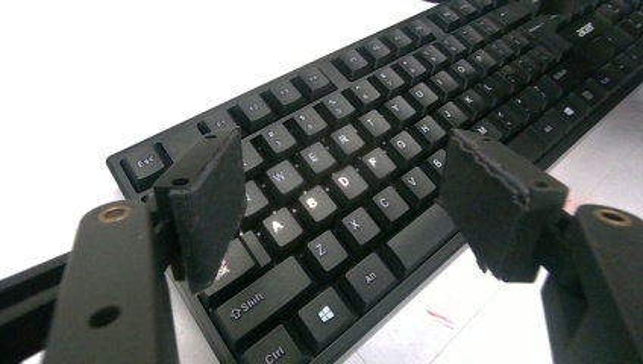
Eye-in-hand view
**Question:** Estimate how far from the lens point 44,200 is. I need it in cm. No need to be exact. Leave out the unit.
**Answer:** 15

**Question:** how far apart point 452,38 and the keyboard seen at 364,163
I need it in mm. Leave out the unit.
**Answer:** 115

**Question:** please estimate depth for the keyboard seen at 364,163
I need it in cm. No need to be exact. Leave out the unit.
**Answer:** 16

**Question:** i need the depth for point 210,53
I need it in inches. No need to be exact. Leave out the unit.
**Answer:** 8

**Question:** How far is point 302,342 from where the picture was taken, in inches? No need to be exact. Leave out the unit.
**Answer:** 5

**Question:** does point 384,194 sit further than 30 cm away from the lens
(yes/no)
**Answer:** No

